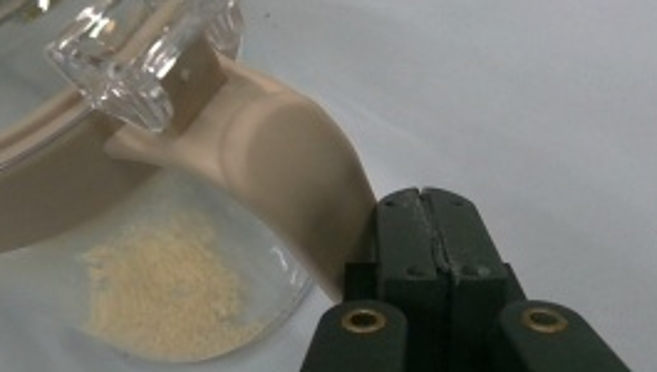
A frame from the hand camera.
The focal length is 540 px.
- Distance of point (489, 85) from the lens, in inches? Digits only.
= 7.0
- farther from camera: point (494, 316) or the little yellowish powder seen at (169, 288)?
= little yellowish powder seen at (169, 288)
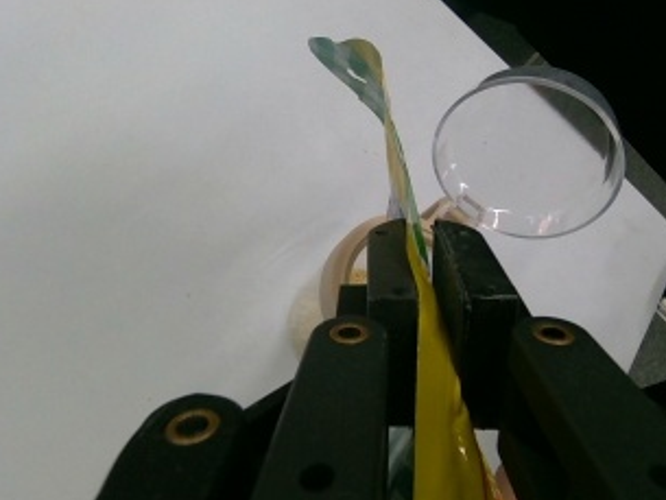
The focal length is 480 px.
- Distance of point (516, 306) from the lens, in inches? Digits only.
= 3.1
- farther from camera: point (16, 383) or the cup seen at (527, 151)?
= point (16, 383)
